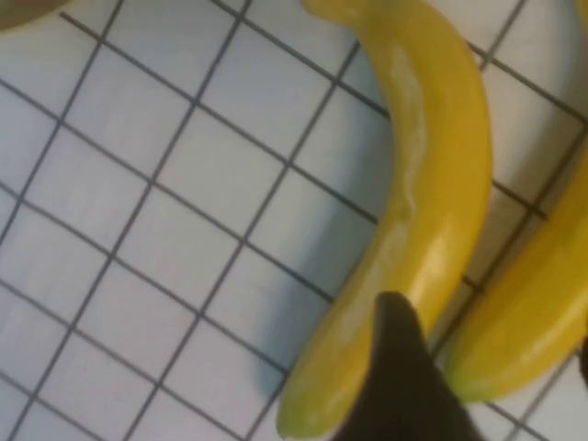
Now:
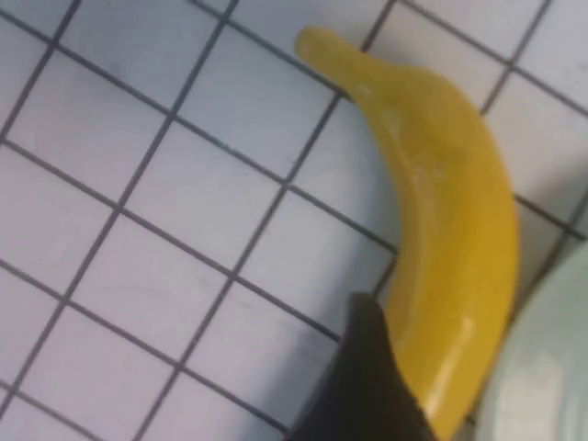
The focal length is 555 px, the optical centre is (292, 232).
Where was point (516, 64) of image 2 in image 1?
out of view
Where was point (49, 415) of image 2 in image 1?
[265, 262]
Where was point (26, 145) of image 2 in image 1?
[255, 21]
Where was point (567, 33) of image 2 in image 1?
out of view
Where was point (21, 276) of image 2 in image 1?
[247, 139]
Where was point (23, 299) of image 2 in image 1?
[247, 159]
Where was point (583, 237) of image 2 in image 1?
out of view
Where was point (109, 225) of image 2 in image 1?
[325, 94]
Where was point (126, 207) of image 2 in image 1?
[340, 78]
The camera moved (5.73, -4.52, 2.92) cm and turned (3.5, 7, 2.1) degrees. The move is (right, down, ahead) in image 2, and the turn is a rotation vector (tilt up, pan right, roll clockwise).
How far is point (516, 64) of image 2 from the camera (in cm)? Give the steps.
Same point in image 1: out of view, so can't triangulate
Estimated depth ≈ 23.6 cm
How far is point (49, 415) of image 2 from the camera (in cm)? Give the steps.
Same point in image 1: (265, 262)
Lens distortion: small
Without the rotation = (265, 262) rotated by (-3.5, -7, -2.1) degrees = (198, 299)
Parallax in x = 198 - 49 = 149 px
Pixels from centre = 198 - 292 = -94 px
Depth = (focal length · move right - pixels from centre · move ahead) / parallax = (555 · 5.73 - (-94) · 2.92) / 149 = (3180.15 - (-274.48)) / 149 = 3454.63 / 149 = 23.2 cm
